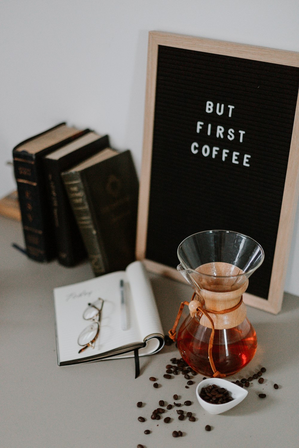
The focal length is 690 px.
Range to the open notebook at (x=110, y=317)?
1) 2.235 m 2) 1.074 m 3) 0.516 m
2
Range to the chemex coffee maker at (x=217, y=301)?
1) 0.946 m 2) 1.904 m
1
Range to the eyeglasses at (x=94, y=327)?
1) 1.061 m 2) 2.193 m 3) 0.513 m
1
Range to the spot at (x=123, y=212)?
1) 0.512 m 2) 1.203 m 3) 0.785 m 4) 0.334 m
2
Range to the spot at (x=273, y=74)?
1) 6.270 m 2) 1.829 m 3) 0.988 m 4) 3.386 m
3
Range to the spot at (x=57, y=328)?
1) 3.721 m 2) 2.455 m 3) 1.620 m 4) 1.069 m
4
